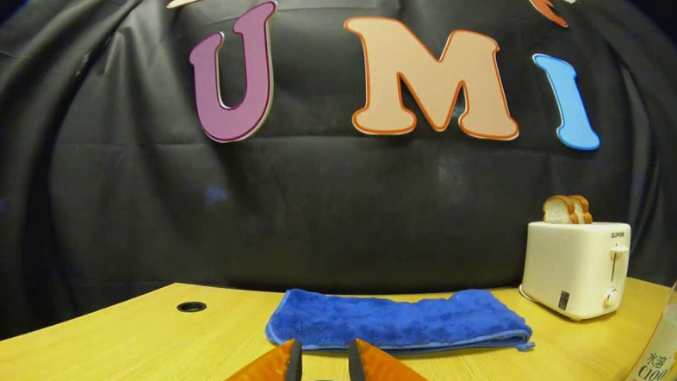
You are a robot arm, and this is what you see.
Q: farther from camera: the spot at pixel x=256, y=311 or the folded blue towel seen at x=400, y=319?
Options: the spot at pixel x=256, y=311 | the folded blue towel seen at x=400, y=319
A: the spot at pixel x=256, y=311
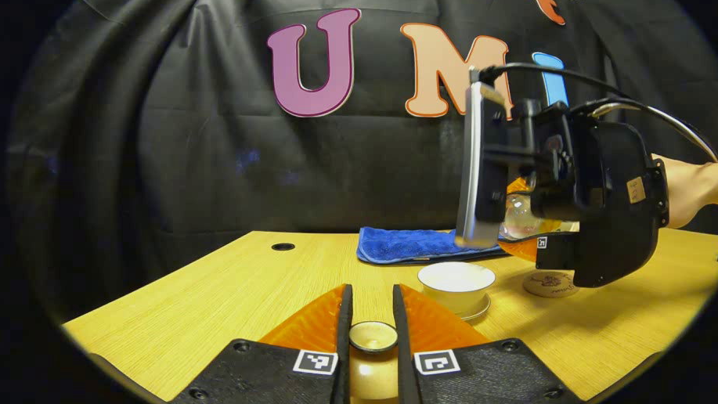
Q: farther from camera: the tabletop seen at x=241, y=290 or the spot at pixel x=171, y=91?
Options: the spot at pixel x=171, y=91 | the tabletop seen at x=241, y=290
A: the spot at pixel x=171, y=91
